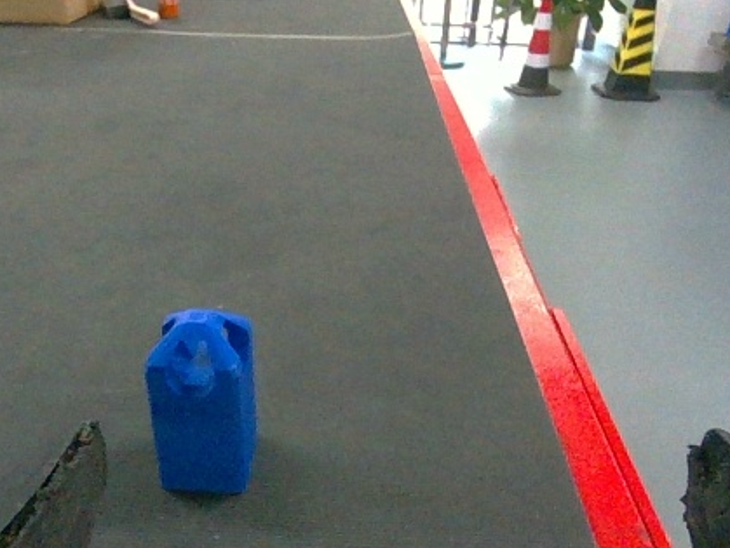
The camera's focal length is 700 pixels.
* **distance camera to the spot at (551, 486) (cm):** 37
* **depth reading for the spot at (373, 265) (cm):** 57
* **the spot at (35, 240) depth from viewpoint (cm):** 59
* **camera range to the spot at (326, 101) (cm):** 99
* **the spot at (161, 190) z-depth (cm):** 70
